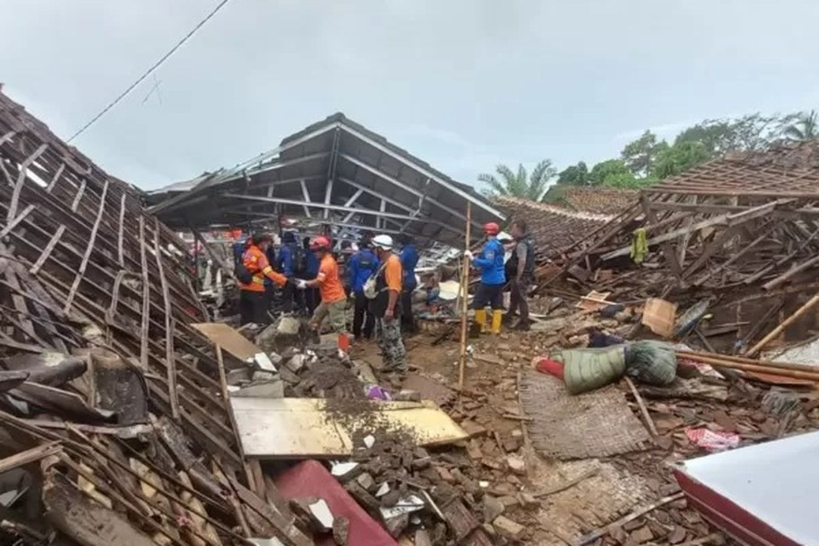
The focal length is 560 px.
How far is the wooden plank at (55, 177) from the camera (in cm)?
716.6
